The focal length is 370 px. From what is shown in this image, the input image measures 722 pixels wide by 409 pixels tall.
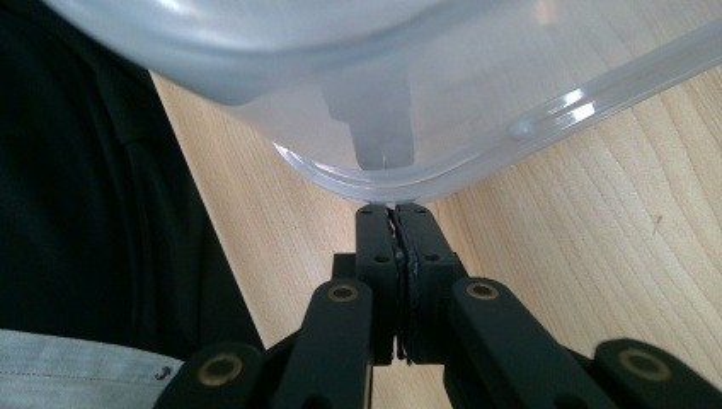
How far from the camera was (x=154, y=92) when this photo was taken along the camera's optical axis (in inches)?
11.69

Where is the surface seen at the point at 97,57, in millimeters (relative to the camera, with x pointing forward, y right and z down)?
(280, -200, -112)

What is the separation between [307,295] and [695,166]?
0.208 m

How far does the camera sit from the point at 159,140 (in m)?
0.279

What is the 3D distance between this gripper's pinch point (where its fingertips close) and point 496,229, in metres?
0.103

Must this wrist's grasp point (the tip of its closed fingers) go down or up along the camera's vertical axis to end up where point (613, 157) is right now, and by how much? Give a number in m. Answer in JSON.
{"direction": "up", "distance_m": 0.030}

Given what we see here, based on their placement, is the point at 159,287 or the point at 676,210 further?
the point at 159,287

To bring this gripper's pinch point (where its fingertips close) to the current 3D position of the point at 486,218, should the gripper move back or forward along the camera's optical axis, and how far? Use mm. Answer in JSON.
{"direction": "forward", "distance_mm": 83}

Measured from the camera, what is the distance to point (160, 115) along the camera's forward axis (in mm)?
289

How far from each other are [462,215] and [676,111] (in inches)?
4.50

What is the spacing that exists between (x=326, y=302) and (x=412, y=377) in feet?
0.510

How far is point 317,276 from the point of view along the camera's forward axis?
211 millimetres

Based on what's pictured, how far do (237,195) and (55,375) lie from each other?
14.6 centimetres

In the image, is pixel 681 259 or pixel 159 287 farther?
pixel 159 287

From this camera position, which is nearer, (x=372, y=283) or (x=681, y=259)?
(x=372, y=283)

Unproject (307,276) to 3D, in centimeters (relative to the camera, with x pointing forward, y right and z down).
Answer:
(21.3, -3.0, 4.2)

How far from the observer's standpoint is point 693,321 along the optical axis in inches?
6.95

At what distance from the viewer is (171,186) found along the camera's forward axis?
0.915 ft

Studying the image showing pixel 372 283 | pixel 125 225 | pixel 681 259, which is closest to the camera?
pixel 372 283

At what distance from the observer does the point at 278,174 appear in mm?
217

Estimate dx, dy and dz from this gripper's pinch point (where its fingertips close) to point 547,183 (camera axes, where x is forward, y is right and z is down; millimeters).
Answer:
(78, 88, -18)

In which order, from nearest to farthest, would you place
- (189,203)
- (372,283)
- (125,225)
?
(372,283) < (125,225) < (189,203)

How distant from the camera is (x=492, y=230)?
0.638 feet

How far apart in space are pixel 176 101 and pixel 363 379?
0.234 metres

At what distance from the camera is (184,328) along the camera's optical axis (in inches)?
11.15

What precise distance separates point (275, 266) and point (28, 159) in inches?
6.59

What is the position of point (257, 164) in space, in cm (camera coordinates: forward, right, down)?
(22.0, -6.1, -2.4)
